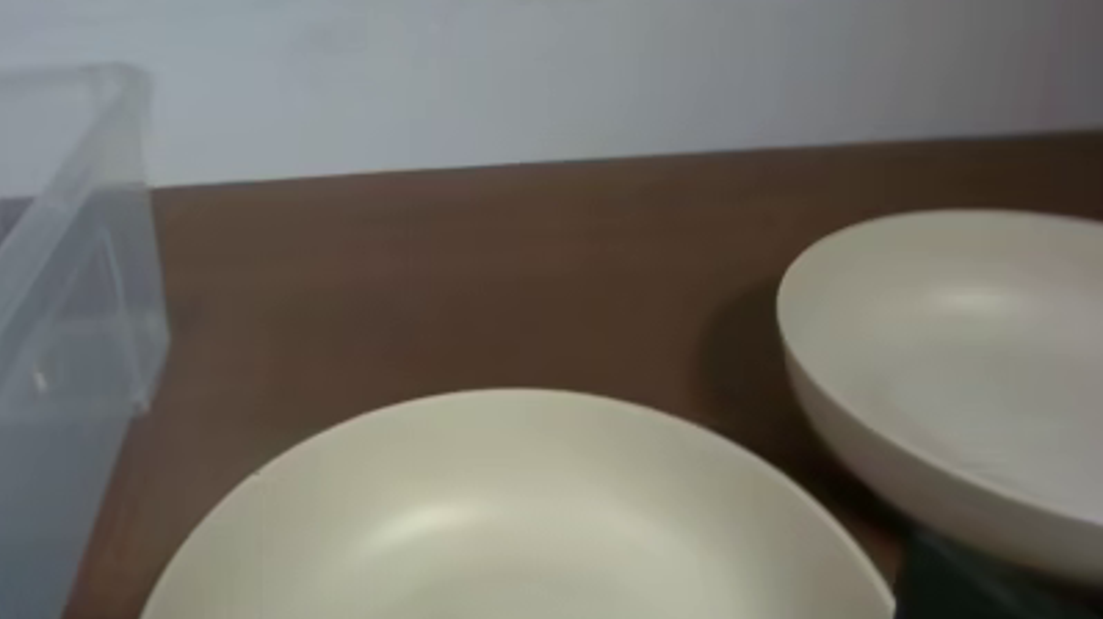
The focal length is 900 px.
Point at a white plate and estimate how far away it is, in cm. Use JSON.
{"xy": [515, 578], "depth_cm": 31.3}
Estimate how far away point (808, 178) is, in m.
0.576
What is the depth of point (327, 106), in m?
0.615
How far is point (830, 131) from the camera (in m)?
0.609
